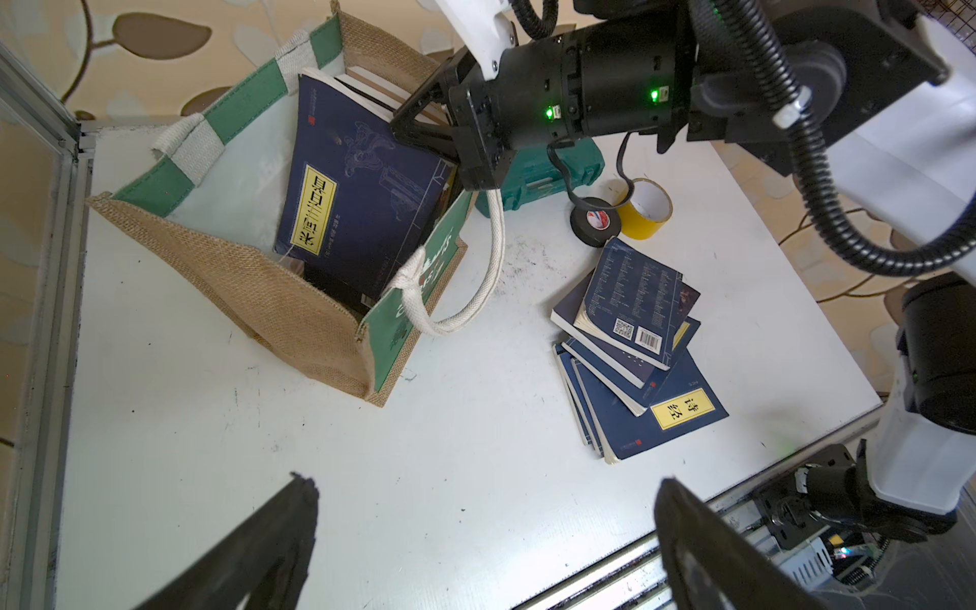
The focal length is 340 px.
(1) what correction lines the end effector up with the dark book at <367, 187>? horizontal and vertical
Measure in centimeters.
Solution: 11.4 to the left / 3.4 up
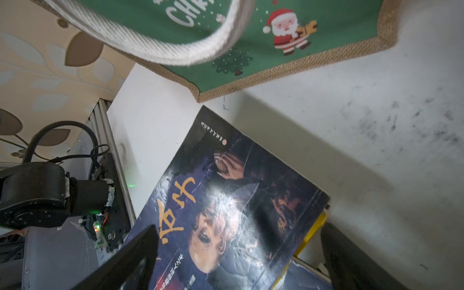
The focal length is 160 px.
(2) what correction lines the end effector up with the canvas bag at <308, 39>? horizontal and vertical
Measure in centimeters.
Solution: 7.5 to the right / 10.2 up
